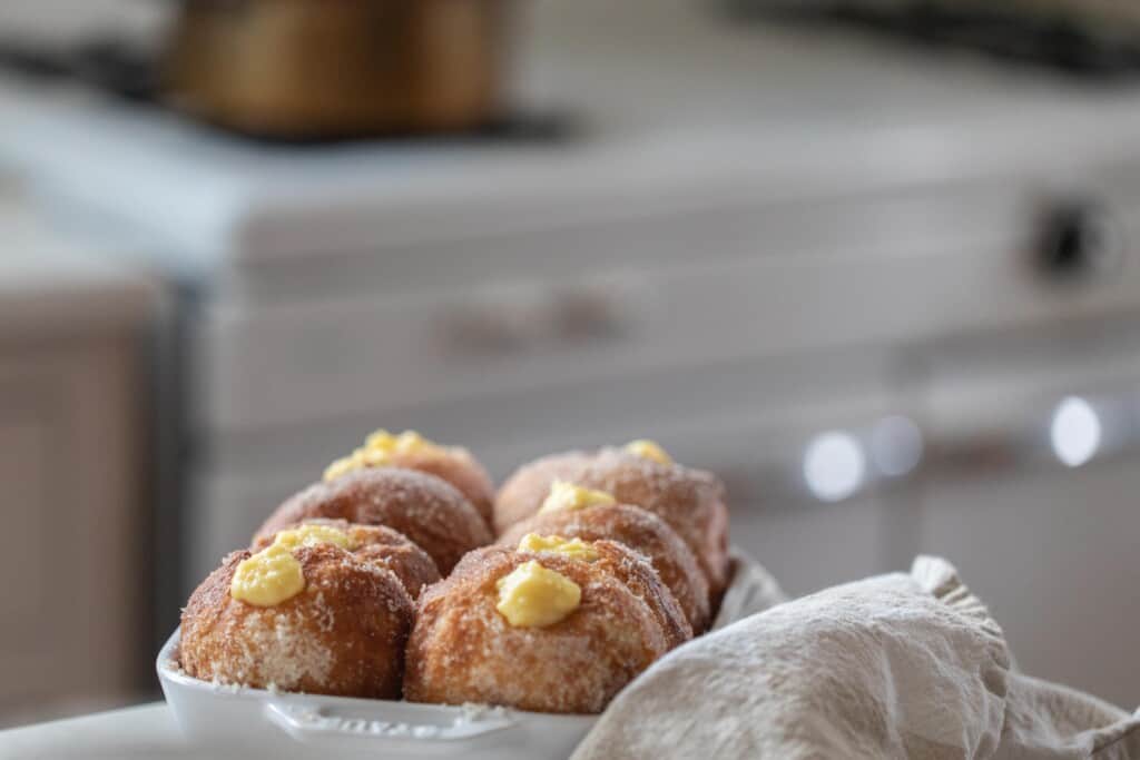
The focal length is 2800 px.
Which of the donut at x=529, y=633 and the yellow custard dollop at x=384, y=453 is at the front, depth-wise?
donut
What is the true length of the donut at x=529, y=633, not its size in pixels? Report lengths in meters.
0.068
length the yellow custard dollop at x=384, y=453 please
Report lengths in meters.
0.040
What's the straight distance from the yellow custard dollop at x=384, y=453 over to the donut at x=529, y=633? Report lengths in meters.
0.152
